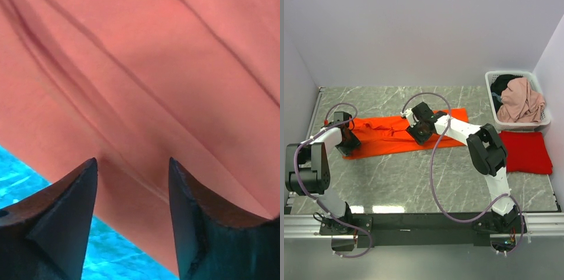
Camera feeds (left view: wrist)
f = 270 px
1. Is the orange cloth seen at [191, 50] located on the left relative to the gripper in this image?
no
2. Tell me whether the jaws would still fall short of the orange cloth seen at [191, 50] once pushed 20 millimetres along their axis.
yes
